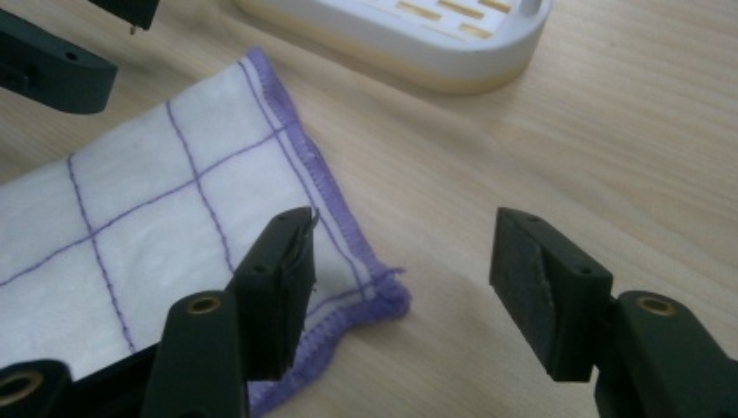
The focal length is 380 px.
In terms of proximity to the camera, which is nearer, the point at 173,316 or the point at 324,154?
the point at 173,316

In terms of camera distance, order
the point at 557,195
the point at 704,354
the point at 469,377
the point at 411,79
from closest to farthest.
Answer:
the point at 704,354
the point at 469,377
the point at 557,195
the point at 411,79

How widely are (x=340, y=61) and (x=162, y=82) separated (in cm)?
8.8

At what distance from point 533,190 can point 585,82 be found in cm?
5.8

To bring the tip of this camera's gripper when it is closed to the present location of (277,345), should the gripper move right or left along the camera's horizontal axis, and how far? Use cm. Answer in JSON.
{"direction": "left", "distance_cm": 2.5}

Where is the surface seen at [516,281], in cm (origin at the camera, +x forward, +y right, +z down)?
(8.5, 3.3, 1.6)

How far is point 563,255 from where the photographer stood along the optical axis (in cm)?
7.2

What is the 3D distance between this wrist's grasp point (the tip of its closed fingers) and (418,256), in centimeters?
2.8

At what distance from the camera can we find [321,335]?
12.4 centimetres

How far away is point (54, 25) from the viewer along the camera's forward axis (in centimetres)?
20.9

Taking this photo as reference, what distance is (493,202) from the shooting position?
0.466ft

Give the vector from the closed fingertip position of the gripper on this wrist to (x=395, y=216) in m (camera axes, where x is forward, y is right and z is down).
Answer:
(0.031, 0.002, -0.004)

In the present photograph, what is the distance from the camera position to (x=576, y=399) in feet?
0.373

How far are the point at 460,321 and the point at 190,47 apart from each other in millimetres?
183

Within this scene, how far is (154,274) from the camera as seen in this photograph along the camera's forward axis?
0.143 m

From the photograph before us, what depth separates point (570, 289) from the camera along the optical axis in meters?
0.067

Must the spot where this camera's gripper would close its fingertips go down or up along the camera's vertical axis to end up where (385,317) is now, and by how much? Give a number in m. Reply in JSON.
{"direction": "down", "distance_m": 0.030}

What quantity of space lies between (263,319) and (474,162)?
0.357ft

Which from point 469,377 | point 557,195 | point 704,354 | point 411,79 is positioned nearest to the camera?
point 704,354

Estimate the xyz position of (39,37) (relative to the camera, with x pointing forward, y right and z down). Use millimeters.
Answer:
(114, -100, -52)

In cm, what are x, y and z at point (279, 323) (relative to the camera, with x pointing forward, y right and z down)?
(6.8, -1.6, 2.1)

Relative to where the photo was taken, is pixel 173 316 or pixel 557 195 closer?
pixel 173 316

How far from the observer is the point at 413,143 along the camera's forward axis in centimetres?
15.6

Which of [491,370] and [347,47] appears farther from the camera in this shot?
[347,47]

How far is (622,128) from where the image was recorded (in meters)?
0.150

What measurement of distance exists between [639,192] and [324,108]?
0.129 m

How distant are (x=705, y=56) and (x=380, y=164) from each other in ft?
0.479
